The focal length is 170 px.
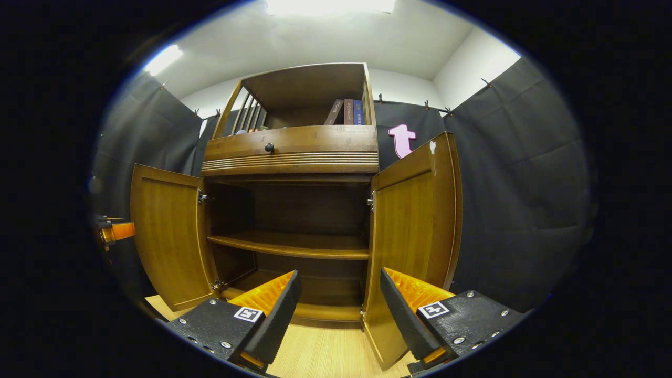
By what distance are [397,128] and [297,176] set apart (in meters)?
0.96

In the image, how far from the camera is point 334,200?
82.1cm

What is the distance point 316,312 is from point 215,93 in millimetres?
2464

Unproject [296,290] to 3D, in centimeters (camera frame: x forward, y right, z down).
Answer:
(12.3, -3.6, 9.8)

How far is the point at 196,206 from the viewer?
40.4cm

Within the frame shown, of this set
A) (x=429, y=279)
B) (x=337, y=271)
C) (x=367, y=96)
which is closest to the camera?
(x=429, y=279)

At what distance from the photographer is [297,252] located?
0.44 m

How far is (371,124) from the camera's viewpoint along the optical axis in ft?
1.58

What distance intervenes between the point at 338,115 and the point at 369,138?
13.73 inches

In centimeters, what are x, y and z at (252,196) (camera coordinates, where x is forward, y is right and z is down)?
(81.9, -45.3, 1.9)

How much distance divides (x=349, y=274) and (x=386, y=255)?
607mm

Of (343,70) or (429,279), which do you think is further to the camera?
(343,70)

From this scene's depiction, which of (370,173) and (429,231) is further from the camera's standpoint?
(370,173)

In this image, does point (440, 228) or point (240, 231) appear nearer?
point (440, 228)

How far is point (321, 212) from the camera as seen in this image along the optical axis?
0.82m

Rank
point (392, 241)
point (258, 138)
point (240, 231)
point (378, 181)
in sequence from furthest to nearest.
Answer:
1. point (240, 231)
2. point (258, 138)
3. point (378, 181)
4. point (392, 241)

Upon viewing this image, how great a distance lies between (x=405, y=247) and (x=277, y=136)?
45.6 centimetres

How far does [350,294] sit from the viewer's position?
63.8 centimetres

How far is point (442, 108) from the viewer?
1157mm

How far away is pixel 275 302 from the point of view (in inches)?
3.36

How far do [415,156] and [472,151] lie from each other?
3.628 ft

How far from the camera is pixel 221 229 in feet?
1.76

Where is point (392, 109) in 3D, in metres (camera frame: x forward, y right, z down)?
(1.140, 0.447, -0.754)
